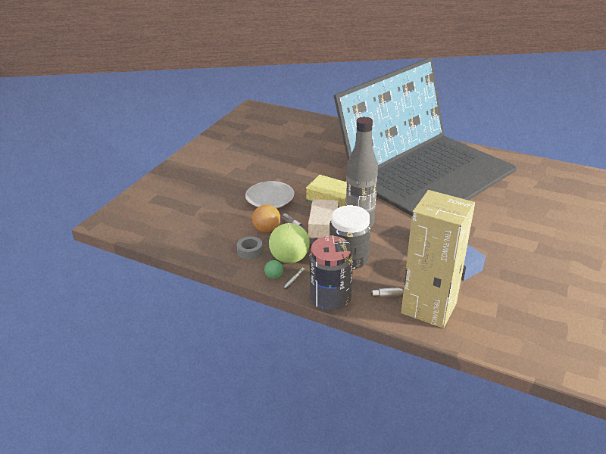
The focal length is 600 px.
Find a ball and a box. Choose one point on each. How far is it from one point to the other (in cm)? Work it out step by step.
Ball: pixel (266, 218), depth ≈ 118.3 cm
Box: pixel (436, 256), depth ≈ 92.3 cm
Offset in the image plane ≈ 28.6 cm
Depth offset = 118.3 − 92.3 = 26.0 cm
Distance = √(offset in the image plane² + depth offset²) = √(28.6² + 26.0²) = 38.7 cm
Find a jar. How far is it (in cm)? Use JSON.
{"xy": [353, 231], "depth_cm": 106.5}
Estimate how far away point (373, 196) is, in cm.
118.5
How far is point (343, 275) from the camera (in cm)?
98.6
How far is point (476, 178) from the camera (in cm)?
135.4
